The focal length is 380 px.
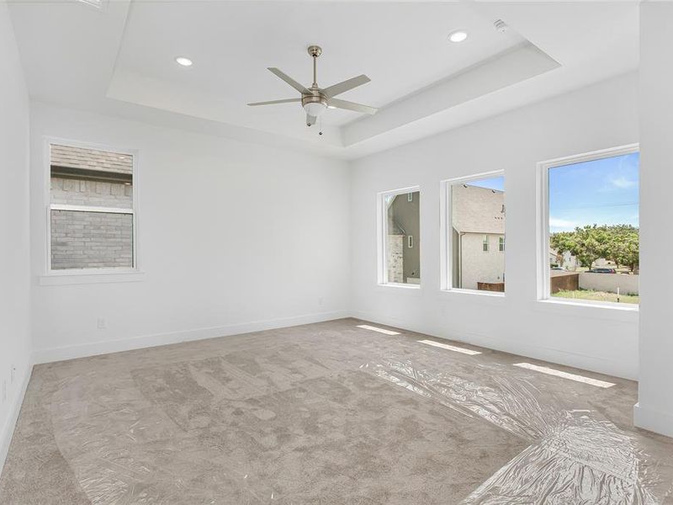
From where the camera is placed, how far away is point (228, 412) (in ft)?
9.66

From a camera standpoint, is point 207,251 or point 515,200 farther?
point 207,251

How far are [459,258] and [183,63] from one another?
4.10 metres

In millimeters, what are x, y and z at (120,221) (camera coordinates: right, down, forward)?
(-2723, -387, 4887)

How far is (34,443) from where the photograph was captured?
98.9 inches

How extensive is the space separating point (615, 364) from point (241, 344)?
13.7ft

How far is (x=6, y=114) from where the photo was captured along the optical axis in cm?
271

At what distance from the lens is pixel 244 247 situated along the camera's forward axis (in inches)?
227

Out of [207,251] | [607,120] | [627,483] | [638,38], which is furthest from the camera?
[207,251]

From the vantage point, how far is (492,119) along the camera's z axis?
4612 mm

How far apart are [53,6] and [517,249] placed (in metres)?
4.70

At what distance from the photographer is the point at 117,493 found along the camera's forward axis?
6.49 feet

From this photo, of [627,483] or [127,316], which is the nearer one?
[627,483]

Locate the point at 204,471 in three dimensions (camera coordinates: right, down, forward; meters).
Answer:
(-0.74, 1.23, 2.16)

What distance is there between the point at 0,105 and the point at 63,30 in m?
0.84

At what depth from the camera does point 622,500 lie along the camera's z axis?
71.8 inches

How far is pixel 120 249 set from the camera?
16.0 ft

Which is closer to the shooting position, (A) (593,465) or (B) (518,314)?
(A) (593,465)

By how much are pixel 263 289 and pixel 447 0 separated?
4.42 metres

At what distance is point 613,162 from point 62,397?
5565mm

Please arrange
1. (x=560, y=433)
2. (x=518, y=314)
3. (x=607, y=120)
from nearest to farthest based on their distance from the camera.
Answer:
(x=560, y=433) < (x=607, y=120) < (x=518, y=314)

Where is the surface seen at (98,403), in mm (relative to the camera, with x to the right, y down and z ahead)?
(-1932, 1230, 3153)

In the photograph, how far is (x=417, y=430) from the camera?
8.48 feet
